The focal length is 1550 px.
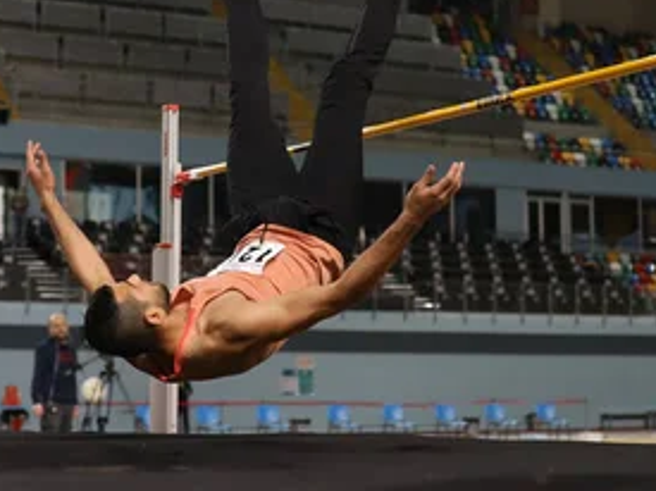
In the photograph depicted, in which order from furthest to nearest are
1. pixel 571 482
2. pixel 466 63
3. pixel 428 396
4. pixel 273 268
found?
pixel 466 63 > pixel 428 396 > pixel 273 268 > pixel 571 482

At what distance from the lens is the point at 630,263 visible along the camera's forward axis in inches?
1100

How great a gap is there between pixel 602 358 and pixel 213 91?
8.08 m

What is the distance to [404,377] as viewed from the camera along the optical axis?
81.2ft

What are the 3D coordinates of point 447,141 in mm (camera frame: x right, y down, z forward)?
(2135, -1859, 27678)

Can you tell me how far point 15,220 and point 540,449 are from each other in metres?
18.1

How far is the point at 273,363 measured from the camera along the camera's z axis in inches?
945

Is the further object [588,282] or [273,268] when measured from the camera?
[588,282]

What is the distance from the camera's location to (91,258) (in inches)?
173

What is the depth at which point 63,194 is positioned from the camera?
2421cm

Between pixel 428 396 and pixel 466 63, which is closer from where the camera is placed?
pixel 428 396

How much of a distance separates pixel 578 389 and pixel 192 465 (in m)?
23.0

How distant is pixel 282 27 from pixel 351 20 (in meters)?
1.71

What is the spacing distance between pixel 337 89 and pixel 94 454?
1438mm

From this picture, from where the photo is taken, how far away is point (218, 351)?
4070mm

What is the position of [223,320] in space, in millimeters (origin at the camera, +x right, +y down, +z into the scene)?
(-275, 196, 4055)

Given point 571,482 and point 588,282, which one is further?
point 588,282

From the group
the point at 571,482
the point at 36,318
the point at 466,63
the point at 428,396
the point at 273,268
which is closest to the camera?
the point at 571,482

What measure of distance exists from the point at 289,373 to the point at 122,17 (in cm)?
782

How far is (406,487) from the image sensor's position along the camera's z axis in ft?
11.1

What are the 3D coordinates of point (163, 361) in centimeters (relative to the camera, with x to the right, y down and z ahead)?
(-43, 30, 408)

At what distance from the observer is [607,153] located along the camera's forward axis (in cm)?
2965

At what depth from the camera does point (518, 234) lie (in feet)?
89.3
